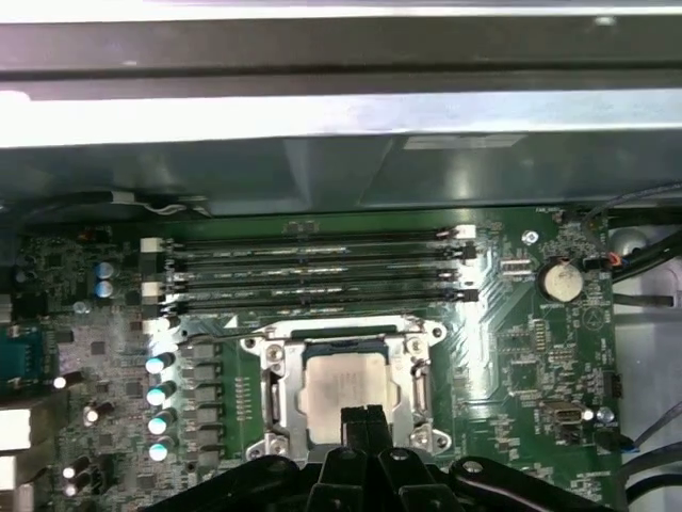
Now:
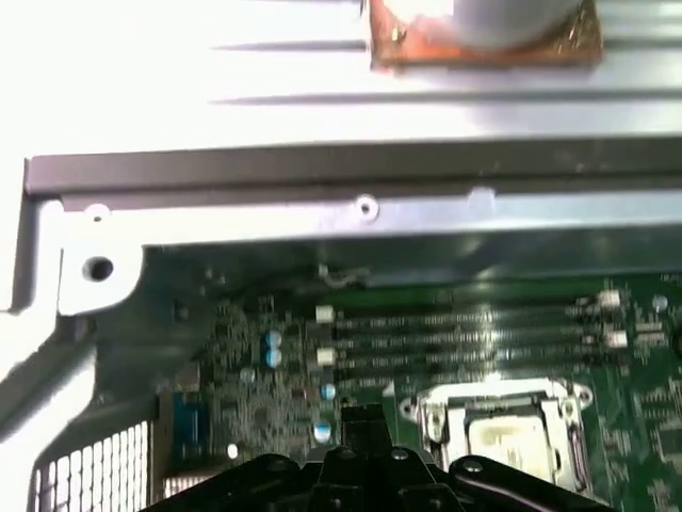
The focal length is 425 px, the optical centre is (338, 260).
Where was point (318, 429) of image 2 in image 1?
[150, 361]
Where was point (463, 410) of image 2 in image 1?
[302, 344]
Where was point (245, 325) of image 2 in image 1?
[81, 256]
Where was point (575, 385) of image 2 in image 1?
[427, 321]
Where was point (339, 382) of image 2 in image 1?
[178, 315]
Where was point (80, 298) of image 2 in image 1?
out of view
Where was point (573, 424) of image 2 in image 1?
[419, 359]
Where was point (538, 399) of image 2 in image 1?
[384, 335]
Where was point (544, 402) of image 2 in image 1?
[388, 338]
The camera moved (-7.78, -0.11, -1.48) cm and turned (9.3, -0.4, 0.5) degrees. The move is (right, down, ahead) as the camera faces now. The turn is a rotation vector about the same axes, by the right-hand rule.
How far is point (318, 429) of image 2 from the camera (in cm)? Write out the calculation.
Same point in image 1: (150, 361)
Lens distortion: small
Corrected for the turn = (150, 361) rotated by (-9.3, 0.4, -0.5) degrees = (145, 439)
Parallax in x = 145 - 318 = -173 px
Pixels from centre = 145 - 338 = -193 px
Depth = (focal length * move right - pixels from centre * move ahead) / parallax = (425 * (-7.78) - (-193) * (-1.48)) / (-173) = (-3306.5 - 285.64) / (-173) = -3592.14 / (-173) = 20.8 cm
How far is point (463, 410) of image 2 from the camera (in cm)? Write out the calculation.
Same point in image 1: (302, 344)
Lens distortion: small
Corrected for the turn = (302, 344) rotated by (-9.3, 0.4, -0.5) degrees = (304, 419)
Parallax in x = 304 - 463 = -159 px
Pixels from centre = 304 - 338 = -34 px
Depth = (focal length * move right - pixels from centre * move ahead) / parallax = (425 * (-7.78) - (-34) * (-1.48)) / (-159) = (-3306.5 - 50.32) / (-159) = -3356.82 / (-159) = 21.1 cm
